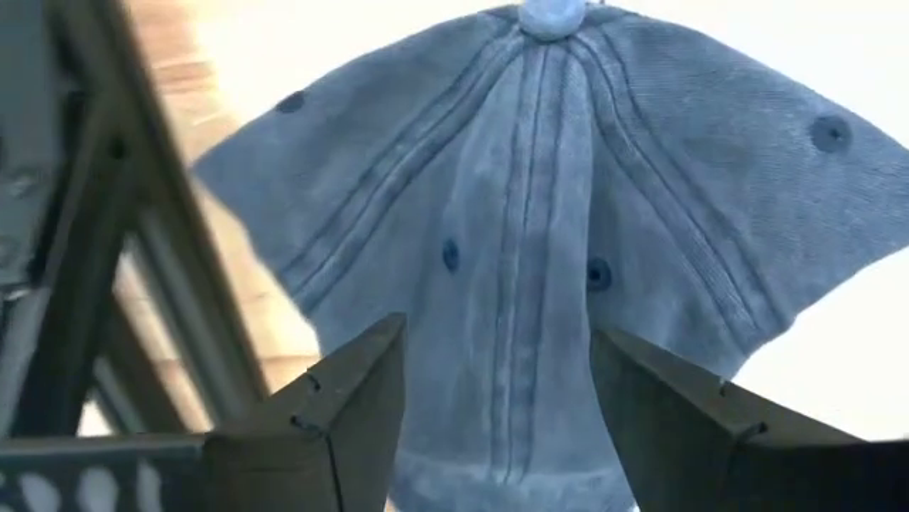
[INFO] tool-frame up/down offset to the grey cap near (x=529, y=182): 3.1 cm up
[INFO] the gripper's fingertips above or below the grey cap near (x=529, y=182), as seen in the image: below
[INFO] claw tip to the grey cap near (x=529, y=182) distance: 4.7 cm
